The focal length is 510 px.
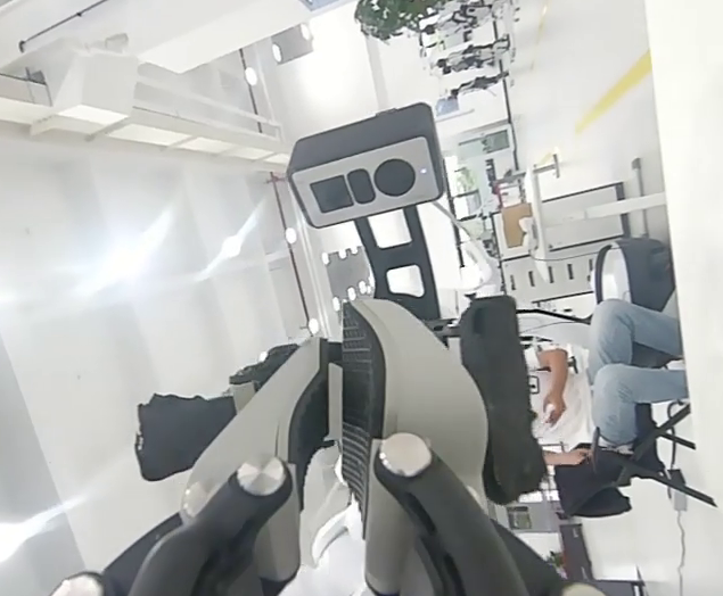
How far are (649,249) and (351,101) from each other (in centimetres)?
485.0

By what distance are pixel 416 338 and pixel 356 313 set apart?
0.016 m

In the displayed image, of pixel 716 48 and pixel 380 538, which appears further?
pixel 716 48

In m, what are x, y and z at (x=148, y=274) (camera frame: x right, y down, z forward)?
(-2.309, -0.229, 5.343)

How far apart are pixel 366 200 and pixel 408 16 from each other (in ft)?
20.208

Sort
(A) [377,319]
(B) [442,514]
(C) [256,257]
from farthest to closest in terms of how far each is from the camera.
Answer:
(C) [256,257], (A) [377,319], (B) [442,514]

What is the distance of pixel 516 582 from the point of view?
0.218 feet

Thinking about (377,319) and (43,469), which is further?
(43,469)

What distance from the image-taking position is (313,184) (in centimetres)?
21.8

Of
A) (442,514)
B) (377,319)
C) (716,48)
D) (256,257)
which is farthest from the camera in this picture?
(256,257)

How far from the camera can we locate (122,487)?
15.138 feet

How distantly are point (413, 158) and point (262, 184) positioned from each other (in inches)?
271.11

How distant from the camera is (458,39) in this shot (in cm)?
623.4

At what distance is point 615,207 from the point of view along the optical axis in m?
2.694

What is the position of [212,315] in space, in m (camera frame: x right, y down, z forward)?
(-1.749, 0.230, 5.786)

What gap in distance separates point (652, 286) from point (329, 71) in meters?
5.261

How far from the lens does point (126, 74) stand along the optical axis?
5.199m

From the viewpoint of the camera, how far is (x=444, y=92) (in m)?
6.537

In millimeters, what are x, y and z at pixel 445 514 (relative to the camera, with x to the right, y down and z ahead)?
(13, 33, 76)

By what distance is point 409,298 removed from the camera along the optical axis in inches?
10.78

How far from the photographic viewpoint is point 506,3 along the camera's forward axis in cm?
579.8

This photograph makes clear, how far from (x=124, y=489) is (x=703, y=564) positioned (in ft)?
15.009

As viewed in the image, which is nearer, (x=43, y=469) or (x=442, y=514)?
(x=442, y=514)
